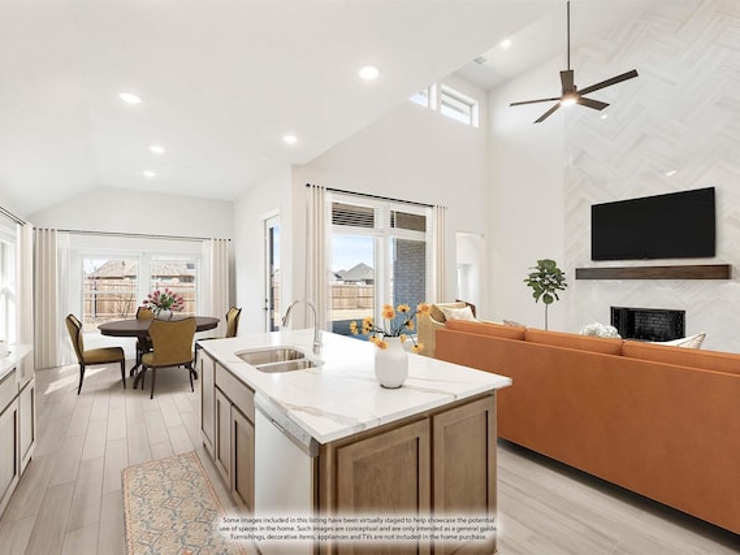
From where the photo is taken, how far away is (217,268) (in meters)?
6.19

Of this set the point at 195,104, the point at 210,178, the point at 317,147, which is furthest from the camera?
the point at 210,178

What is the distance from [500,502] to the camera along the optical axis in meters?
2.11

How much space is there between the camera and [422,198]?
19.9 feet

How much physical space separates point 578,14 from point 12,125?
22.2 feet

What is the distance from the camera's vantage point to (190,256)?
6.22 metres

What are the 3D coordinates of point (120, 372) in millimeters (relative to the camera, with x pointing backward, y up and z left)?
(-4983, -1362, 3586)

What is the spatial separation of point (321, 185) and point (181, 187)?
2.44m

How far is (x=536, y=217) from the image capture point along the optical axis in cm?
643

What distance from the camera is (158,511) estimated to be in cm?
199

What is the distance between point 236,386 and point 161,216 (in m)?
5.11

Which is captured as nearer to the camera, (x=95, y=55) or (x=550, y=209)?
(x=95, y=55)

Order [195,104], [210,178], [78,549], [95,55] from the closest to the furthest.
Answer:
1. [78,549]
2. [95,55]
3. [195,104]
4. [210,178]

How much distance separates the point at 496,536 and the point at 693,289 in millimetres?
4821

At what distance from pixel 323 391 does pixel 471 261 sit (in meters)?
6.32

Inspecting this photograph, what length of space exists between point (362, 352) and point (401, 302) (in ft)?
12.2

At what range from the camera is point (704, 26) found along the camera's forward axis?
15.3ft

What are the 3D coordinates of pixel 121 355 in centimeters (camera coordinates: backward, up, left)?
(-412, -93, 295)

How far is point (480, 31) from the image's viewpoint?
7.03 feet

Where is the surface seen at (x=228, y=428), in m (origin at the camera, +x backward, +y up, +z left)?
(-1.97, -0.85, 0.80)

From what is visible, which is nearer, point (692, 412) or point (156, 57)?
point (692, 412)

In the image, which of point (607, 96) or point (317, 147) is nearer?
point (317, 147)

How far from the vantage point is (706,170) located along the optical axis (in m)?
4.65
